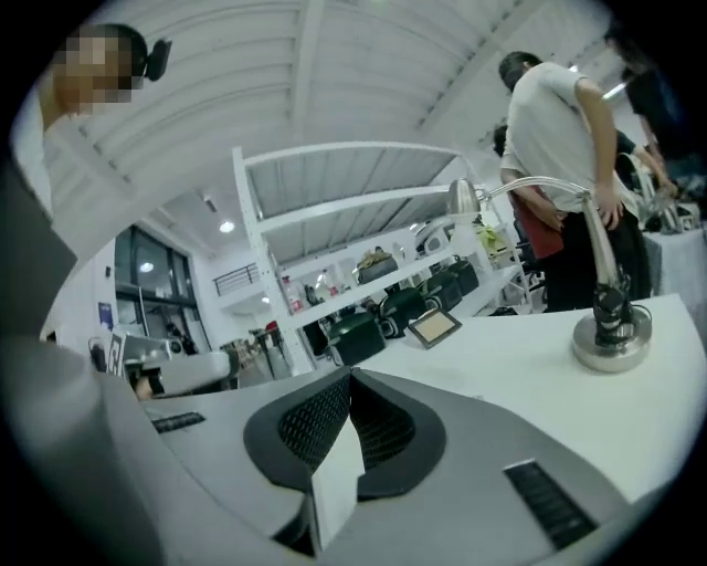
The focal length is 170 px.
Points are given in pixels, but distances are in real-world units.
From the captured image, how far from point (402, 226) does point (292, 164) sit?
109.0 cm

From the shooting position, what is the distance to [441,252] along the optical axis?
2.833ft

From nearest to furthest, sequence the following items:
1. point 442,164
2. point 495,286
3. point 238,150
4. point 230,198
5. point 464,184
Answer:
point 464,184, point 238,150, point 495,286, point 442,164, point 230,198

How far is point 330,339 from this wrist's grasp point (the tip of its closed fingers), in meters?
0.805

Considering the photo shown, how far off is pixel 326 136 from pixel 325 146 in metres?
1.184

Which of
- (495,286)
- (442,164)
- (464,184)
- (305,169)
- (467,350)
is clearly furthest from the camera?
(442,164)

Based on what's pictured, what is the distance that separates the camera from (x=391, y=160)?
1.132 meters

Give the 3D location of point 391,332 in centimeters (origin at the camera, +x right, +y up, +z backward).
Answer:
(22.4, -30.6, -96.1)

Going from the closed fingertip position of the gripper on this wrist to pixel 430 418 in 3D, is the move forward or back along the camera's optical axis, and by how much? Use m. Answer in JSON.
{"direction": "back", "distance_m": 0.051}

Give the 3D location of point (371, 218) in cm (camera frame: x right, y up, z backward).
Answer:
(12.2, 43.7, -110.9)

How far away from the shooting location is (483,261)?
1.627 meters

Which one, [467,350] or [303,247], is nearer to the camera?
[467,350]

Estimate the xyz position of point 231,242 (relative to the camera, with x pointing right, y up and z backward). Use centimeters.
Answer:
(-481.3, 151.6, -557.5)

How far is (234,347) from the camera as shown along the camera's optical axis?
145.46 inches

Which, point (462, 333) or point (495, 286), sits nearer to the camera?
point (462, 333)

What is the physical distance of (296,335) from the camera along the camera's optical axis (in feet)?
1.951

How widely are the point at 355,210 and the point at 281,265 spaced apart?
2.270ft

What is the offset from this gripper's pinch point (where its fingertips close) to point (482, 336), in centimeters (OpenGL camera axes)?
(36.2, -10.1, -27.6)

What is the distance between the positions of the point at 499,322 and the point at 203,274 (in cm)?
738.6

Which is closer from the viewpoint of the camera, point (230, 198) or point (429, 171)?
point (429, 171)

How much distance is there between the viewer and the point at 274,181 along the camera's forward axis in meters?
0.896

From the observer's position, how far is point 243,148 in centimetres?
118.2

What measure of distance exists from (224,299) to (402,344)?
6.834 metres

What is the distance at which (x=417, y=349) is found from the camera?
505mm

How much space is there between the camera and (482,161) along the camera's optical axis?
291.8cm

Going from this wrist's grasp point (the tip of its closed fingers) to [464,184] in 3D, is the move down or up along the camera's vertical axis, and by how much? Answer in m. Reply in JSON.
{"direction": "up", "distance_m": 0.204}

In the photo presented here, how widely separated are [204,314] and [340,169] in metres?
6.091
